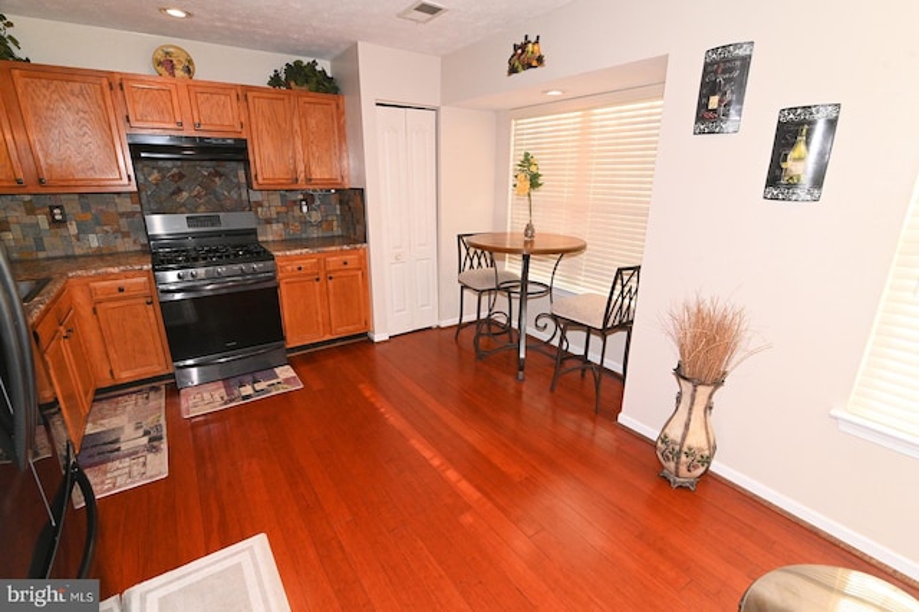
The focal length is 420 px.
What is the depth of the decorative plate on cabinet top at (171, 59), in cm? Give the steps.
Edges: (152, 63), (195, 63)
Actual size ~ 31.8 cm
Size in the image = 195 - 152 = 43 px
Distance from the camera = focal length * actual size / size in the image = 420 * 31.8 / 43 = 310.6 cm
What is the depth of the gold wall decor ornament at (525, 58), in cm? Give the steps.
Edges: (525, 34), (525, 71)
Actual size ~ 24.5 cm
Size in the image = 71 - 34 = 37 px
Distance from the camera = focal length * actual size / size in the image = 420 * 24.5 / 37 = 278.1 cm
